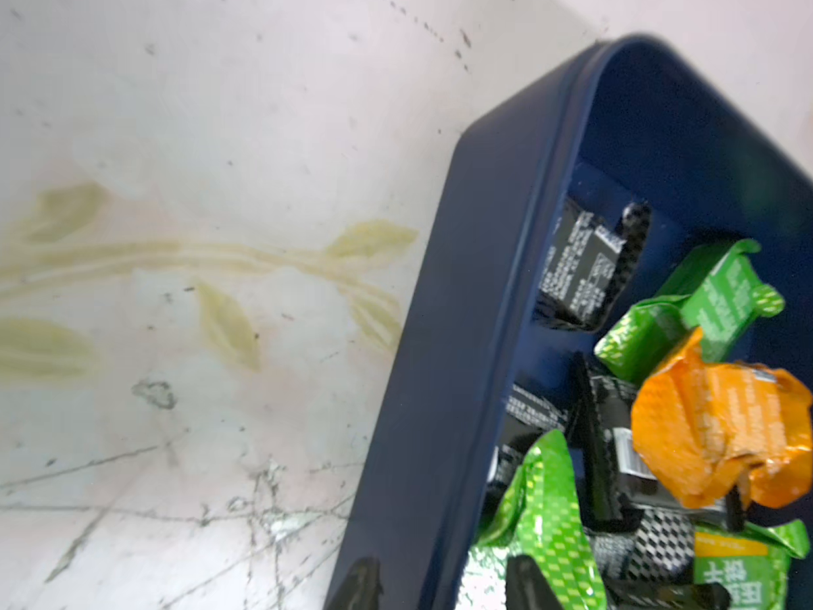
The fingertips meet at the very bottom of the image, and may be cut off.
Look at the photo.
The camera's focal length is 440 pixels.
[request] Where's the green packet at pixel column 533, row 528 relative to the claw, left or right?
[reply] right
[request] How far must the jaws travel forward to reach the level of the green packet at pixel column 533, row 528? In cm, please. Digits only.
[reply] 3.1
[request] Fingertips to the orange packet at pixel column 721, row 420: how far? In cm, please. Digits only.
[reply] 12.1
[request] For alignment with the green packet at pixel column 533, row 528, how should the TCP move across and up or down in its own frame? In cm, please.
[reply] right: 2.7, down: 2.1
